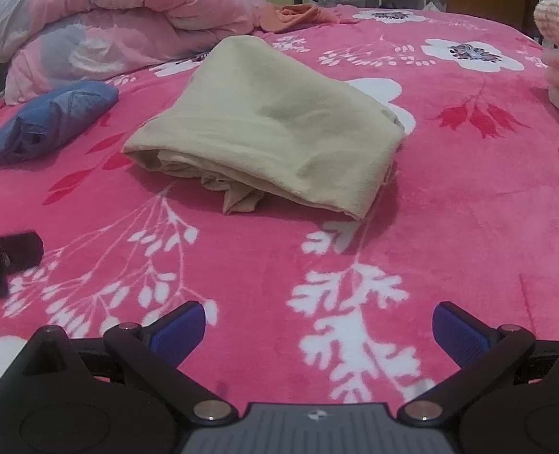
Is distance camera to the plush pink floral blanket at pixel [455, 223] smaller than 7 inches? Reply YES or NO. NO.
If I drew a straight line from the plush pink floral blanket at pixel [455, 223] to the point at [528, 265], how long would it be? Approx. 2.8 inches.
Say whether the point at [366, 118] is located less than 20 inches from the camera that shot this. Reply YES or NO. YES.
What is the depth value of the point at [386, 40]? Approx. 26.5 inches.
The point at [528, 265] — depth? Approx. 8.8 inches.
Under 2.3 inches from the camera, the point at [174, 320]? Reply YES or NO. NO.
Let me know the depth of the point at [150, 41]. Approx. 27.2 inches.
